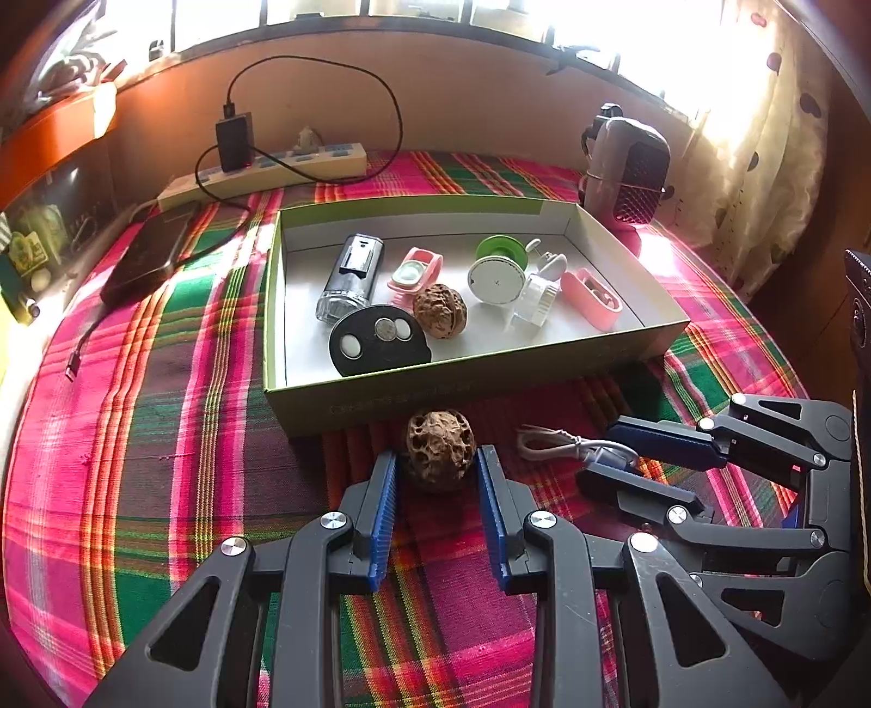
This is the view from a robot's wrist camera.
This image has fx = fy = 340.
From the walnut seen at (x=440, y=441) to the shallow green-sided box seen at (x=500, y=355): what is the 3D move in camera-relative left/right, up/down and forward/back?
1. left 24 mm, up 29 mm, forward 19 mm
2. left 24 mm, down 29 mm, forward 19 mm
3. right 24 mm, down 29 mm, forward 19 mm
4. right 24 mm, up 29 mm, forward 19 mm
4.
Compared to the walnut, is the pink clip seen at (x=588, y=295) more to the left or to the right in this photo?
1. right
2. left
1.
Direction in the image for moving the pink clip to the walnut? Select up or down.
1. down
2. up
1.
To get to the pink clip, which way along the depth axis does the shallow green-sided box seen at (x=500, y=355) move, closer to the camera or farther from it?
1. farther
2. closer
1.
